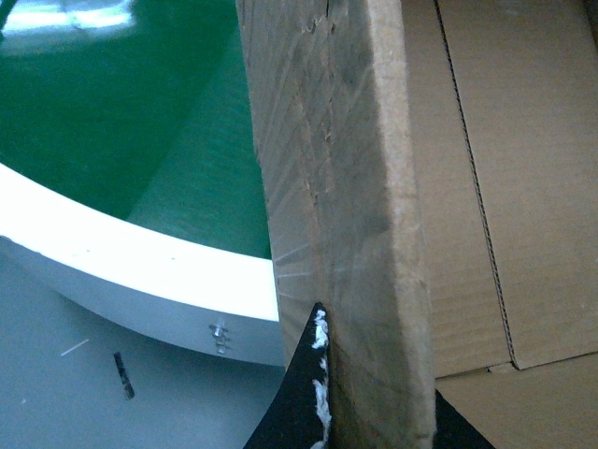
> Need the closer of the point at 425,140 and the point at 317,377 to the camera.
The point at 317,377
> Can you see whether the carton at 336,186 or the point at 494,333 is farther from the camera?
The point at 494,333
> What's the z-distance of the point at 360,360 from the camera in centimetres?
6.7 cm
